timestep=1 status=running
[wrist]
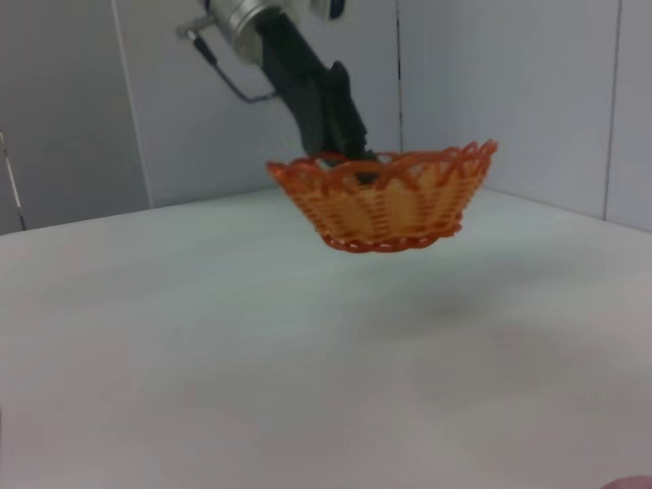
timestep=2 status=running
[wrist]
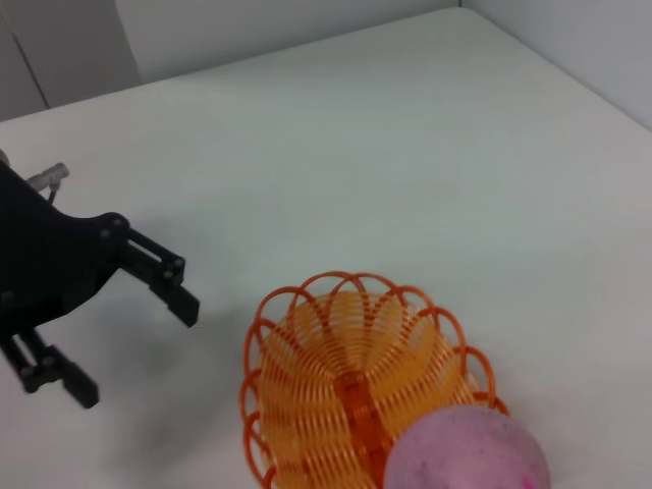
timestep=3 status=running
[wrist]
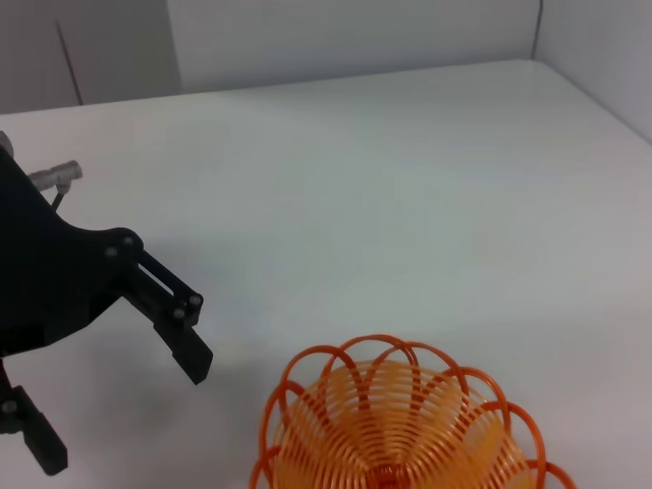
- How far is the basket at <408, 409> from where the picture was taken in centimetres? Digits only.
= 30.4
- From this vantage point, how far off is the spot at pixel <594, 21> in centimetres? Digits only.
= 61.8
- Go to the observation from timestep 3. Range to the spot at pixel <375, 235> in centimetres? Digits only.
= 45.5
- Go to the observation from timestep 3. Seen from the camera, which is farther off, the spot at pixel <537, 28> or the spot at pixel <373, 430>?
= spot at pixel <537, 28>
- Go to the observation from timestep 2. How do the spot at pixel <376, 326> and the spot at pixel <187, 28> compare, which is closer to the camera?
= spot at pixel <376, 326>
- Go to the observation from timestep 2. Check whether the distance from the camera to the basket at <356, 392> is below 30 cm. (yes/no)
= No.
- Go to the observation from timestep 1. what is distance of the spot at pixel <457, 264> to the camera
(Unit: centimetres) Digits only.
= 56.7
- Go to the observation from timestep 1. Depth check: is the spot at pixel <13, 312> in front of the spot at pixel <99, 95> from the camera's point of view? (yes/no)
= Yes.
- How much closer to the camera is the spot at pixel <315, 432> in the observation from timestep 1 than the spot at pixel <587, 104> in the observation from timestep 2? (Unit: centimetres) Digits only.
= 23.9
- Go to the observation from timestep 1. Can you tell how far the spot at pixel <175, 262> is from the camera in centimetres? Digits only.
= 62.9
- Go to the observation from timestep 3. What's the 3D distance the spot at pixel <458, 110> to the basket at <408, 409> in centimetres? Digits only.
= 39.1
